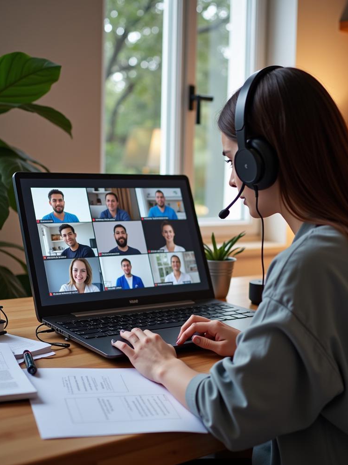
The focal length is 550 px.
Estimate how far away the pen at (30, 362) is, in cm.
81.3
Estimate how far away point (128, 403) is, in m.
0.70
